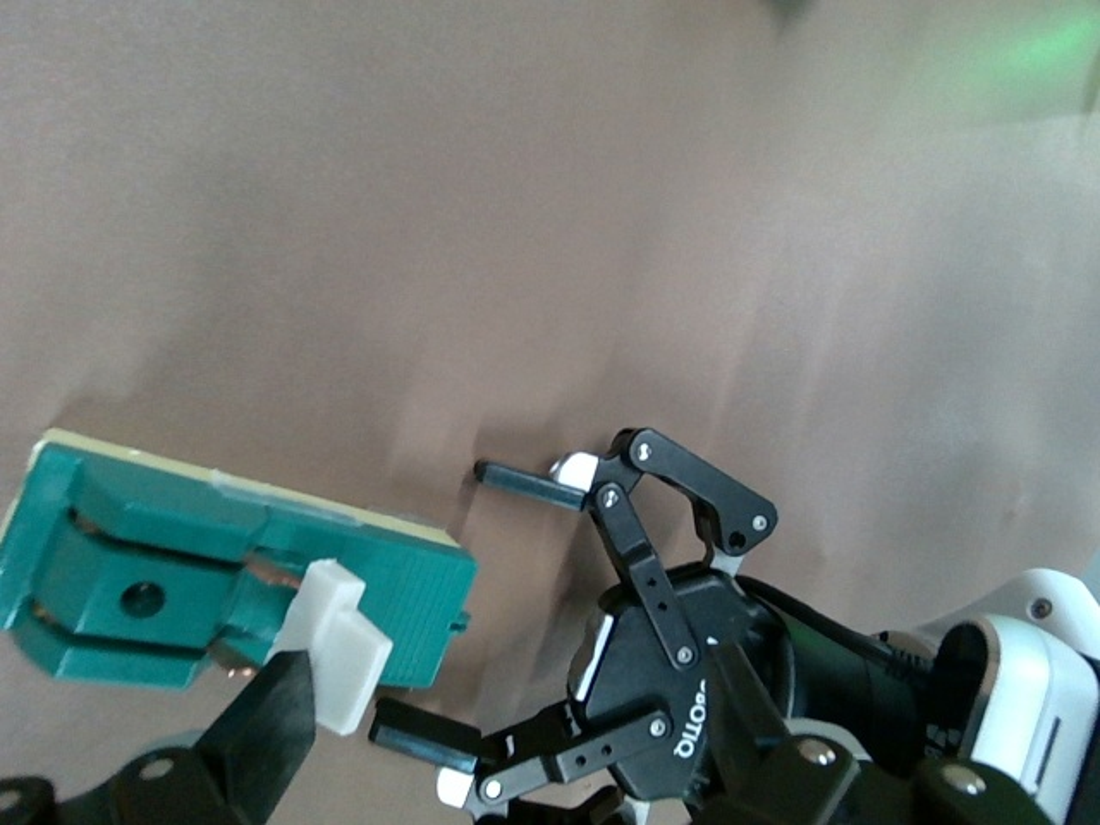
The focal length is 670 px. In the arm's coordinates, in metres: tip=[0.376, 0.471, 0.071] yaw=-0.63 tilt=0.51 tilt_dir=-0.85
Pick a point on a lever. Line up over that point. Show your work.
Lever: at (342, 662)
Going straight down, the gripper lands at: (442, 581)
Error right in the picture ≈ -0.039 m
Error up in the picture ≈ 0.010 m (measured parallel to the ground, though from here the point appears below the landing spot)
Picture right, in the arm's axes = (cos(yaw), sin(yaw)) = (cos(-0.63), sin(-0.63)) = (0.808, -0.589)
Picture up, in the arm's axes = (-sin(yaw), cos(yaw)) = (0.589, 0.808)
Move = error right · picture right + error up · picture up = -0.039 · (0.808, -0.589) + 0.010 · (0.589, 0.808) = (-0.026, 0.031) m
Goal = tip + move = (0.376, 0.471) + (-0.026, 0.031) = (0.350, 0.502) m
Distance to move = √((-0.026)² + 0.031²) = 0.040 m
Already lined up (within 0.02 m)? 0.040 ≥ 0.02, so no
